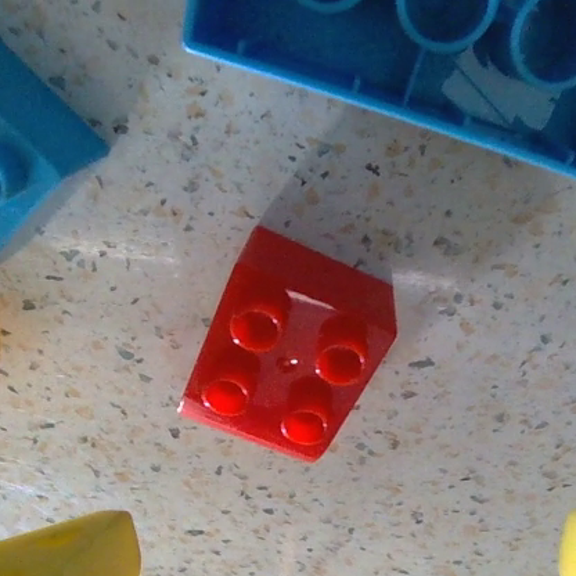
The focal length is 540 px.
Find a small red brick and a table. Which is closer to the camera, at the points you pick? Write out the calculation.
Small red brick: pixel (290, 344), depth: about 10.1 cm
Table: pixel (561, 413), depth: about 13.0 cm
Depths: 10.1 < 13.0
Closer to the camera: small red brick
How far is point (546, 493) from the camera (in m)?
0.14
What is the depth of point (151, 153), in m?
0.10
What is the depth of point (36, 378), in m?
0.13
